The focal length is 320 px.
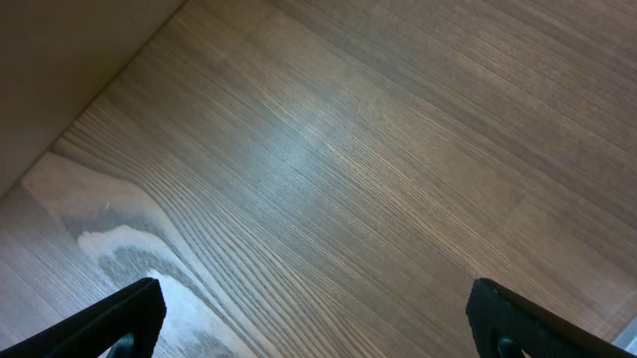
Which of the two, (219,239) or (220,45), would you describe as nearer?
(219,239)

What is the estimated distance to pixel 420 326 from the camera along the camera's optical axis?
328 millimetres

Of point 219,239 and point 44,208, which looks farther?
point 44,208

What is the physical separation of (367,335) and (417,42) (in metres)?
0.334

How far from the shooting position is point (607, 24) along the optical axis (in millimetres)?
362

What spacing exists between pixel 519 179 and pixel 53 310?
0.542 meters

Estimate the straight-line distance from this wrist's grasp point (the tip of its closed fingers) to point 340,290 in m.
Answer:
0.261

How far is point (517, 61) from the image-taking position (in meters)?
0.365

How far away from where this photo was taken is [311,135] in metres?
0.372

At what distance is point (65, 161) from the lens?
397mm

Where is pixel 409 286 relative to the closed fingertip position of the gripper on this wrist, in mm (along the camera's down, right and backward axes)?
(78, 94, -240)

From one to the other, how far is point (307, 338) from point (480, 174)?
25.4cm

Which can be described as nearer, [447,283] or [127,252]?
[447,283]

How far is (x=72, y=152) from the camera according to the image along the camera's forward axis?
398 mm

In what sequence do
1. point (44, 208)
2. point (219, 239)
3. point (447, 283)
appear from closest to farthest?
point (447, 283), point (219, 239), point (44, 208)

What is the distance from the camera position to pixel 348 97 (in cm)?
37.6

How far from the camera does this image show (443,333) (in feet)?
1.066

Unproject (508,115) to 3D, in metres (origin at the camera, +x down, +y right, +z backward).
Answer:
(-0.071, 0.208, -0.355)

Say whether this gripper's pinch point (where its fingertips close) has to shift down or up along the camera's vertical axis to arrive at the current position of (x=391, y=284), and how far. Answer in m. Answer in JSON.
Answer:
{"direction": "down", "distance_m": 0.076}

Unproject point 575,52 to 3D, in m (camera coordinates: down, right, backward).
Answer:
(-0.144, 0.288, -0.360)

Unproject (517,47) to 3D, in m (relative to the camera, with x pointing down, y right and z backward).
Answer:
(-0.153, 0.226, -0.368)

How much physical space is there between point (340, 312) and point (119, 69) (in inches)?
15.76

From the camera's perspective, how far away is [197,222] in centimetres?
36.8

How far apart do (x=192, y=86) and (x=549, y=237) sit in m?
0.437

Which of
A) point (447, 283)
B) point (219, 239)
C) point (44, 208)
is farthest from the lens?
point (44, 208)

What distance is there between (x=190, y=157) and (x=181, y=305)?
0.551 ft

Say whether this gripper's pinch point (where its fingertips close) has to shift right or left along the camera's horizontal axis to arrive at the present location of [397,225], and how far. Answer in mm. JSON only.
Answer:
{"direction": "right", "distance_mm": 84}
